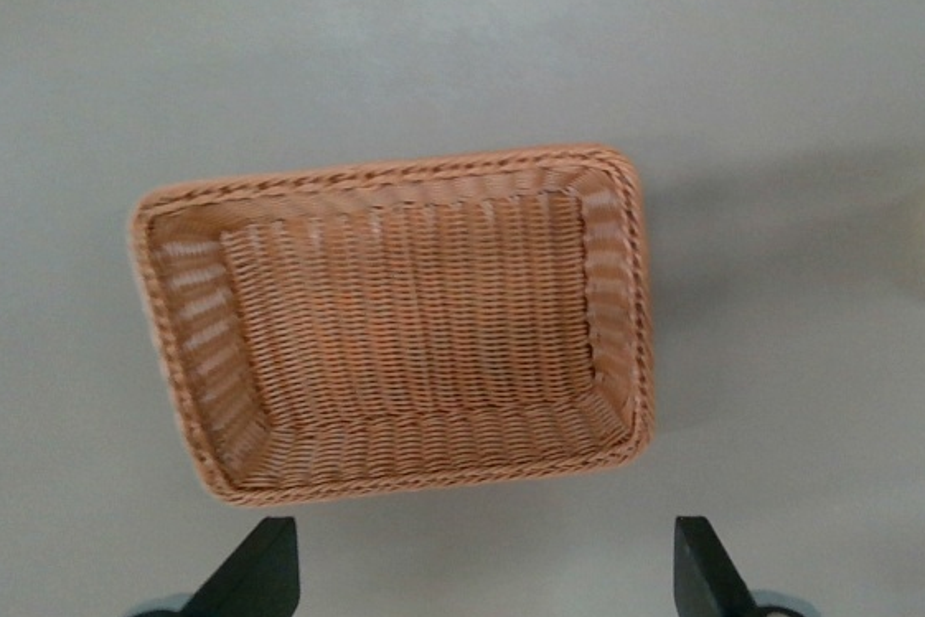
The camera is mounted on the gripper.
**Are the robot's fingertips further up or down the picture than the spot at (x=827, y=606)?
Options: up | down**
up

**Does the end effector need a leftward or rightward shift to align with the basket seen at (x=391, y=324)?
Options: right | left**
left

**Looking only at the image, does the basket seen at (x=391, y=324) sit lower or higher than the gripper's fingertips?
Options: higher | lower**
higher

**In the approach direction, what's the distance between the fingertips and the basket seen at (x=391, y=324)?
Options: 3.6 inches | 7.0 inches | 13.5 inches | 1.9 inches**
13.5 inches

